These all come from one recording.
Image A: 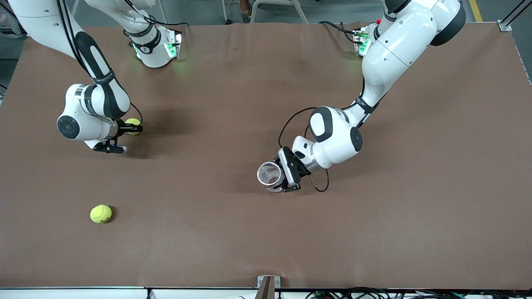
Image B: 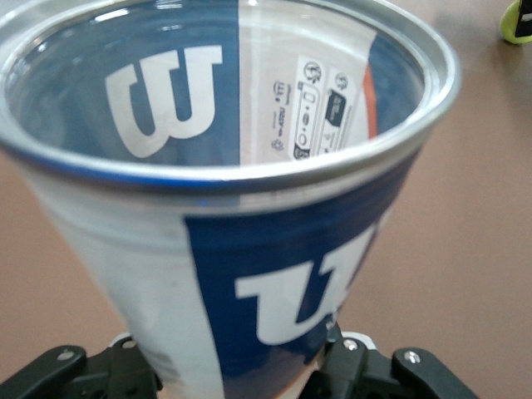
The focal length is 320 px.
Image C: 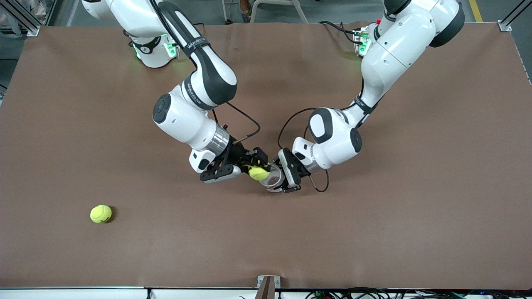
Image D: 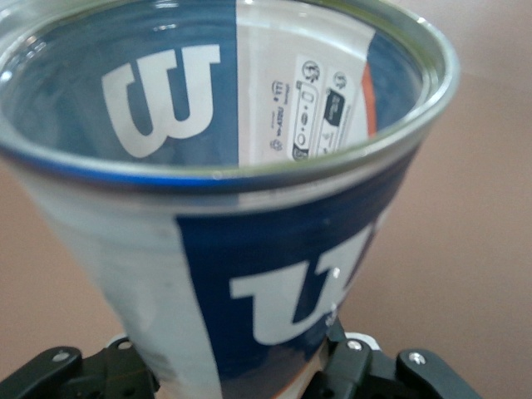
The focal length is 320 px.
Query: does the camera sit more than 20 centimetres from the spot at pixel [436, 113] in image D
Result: No
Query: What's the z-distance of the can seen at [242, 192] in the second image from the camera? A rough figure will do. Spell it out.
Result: Six centimetres
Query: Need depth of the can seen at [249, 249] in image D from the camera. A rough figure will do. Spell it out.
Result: Seven centimetres
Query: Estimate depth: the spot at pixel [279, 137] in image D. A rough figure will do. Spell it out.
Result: Sixteen centimetres
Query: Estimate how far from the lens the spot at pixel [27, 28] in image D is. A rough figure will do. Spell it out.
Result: Eleven centimetres
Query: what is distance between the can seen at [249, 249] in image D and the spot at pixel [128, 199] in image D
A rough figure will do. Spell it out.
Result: Three centimetres
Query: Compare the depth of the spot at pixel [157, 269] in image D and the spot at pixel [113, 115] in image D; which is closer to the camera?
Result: The spot at pixel [157, 269] in image D
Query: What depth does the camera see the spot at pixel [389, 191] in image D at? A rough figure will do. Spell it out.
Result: Nine centimetres
